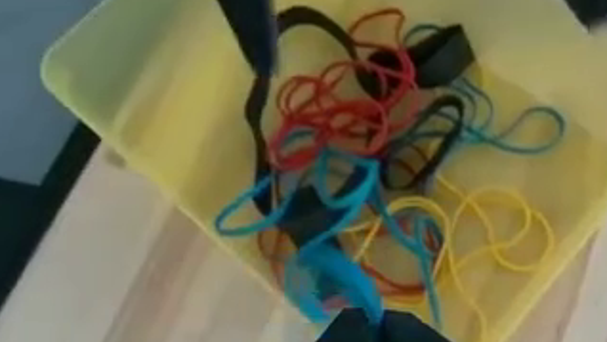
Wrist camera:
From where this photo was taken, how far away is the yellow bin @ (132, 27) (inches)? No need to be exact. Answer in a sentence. In this image, the depth of the yellow bin @ (132, 27) is roughly 14 in.
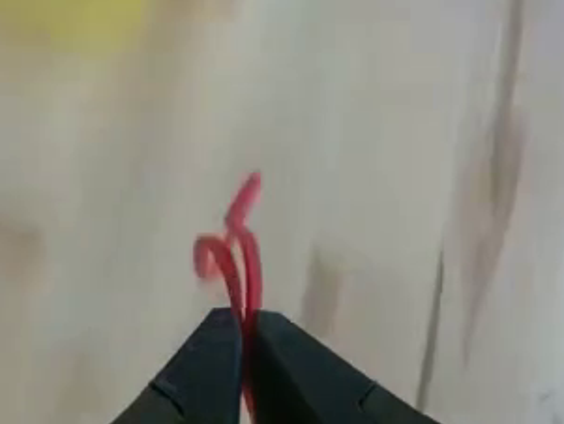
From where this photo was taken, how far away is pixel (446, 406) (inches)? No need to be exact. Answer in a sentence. In this image, the depth of pixel (446, 406) is roughly 8 in.
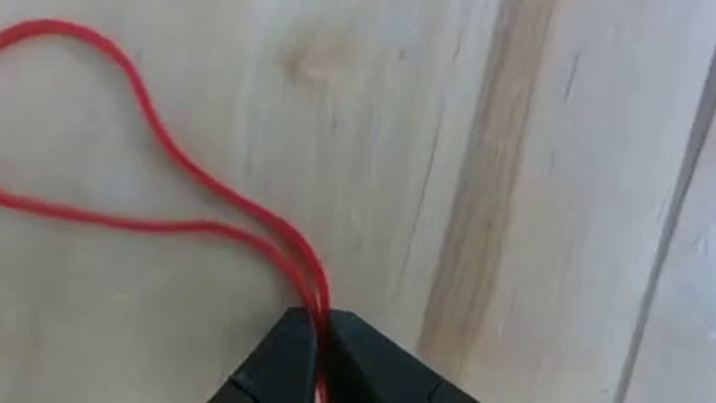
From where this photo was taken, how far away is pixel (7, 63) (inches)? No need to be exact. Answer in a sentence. In this image, the depth of pixel (7, 63) is roughly 4 in.
